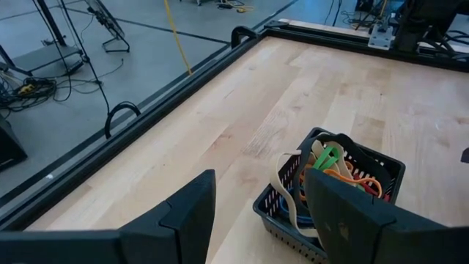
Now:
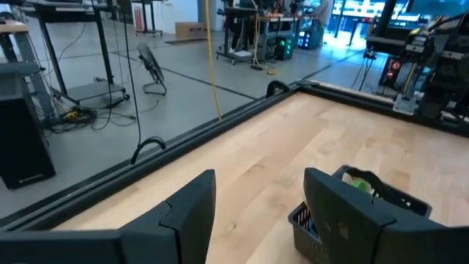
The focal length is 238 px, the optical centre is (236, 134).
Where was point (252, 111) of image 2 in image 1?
[217, 68]
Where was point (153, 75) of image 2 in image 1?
[110, 30]
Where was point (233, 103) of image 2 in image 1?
[205, 52]
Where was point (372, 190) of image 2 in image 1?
[345, 153]
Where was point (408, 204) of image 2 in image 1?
[382, 164]
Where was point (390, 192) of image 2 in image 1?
[363, 153]
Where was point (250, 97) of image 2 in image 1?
[222, 42]
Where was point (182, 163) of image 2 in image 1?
[139, 147]
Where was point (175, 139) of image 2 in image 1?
[149, 100]
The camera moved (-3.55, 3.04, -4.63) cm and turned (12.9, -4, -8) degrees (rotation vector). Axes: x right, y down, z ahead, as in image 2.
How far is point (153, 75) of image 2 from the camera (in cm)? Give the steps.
Match in image 1: (110, 30)
Lens distortion: small
Without the rotation = (110, 30) rotated by (-12.9, 4, 8) degrees = (149, 78)
Parallax in x = 149 - 153 = -4 px, too small to triangulate
Depth by eye: about 302.6 cm
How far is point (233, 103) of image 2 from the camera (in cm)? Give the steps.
Match in image 1: (205, 52)
Lens distortion: small
Without the rotation = (205, 52) rotated by (-12.9, 4, 8) degrees = (230, 107)
Parallax in y = 107 - 103 = 4 px, too small to triangulate
Depth by eye: about 283.1 cm
